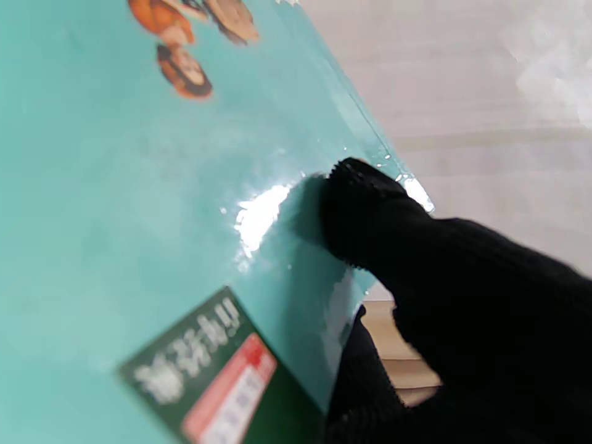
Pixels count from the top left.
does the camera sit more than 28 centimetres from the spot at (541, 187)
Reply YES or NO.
YES
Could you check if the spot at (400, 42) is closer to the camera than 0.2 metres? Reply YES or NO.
NO
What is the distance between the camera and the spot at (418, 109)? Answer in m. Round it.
~0.50 metres
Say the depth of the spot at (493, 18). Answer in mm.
~474 millimetres
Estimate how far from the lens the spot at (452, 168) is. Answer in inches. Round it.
~20 inches
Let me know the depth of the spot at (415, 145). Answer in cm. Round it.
~50 centimetres
